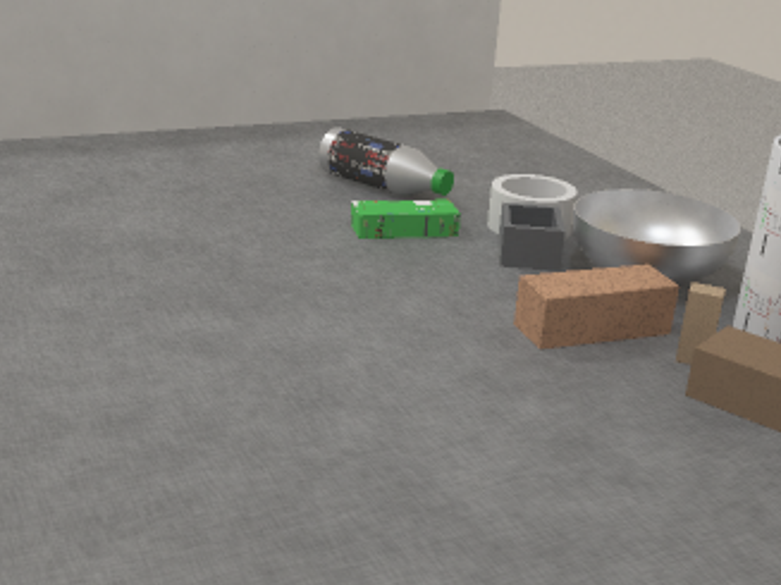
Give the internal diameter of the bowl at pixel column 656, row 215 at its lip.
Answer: 17 centimeters
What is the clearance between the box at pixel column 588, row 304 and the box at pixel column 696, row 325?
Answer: 4 centimeters
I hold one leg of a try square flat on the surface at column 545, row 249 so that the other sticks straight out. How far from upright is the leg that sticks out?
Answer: 90°
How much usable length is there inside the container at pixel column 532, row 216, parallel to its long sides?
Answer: 6 centimeters
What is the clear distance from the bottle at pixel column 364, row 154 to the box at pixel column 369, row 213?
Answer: 5 centimeters
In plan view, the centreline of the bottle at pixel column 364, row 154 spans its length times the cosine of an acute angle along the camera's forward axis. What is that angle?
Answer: 54°
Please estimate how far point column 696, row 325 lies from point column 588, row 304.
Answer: 10 centimeters
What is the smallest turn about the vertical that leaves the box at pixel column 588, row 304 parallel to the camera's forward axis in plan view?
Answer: 68°
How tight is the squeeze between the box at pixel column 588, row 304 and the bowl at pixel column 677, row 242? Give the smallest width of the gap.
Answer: 1 centimeter
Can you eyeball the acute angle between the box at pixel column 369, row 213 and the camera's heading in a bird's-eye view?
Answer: 76°
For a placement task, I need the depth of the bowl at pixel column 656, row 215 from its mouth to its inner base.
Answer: 7 centimeters
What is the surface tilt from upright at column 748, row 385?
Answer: 0°
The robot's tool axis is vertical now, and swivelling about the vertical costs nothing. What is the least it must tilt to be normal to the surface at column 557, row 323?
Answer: 90°
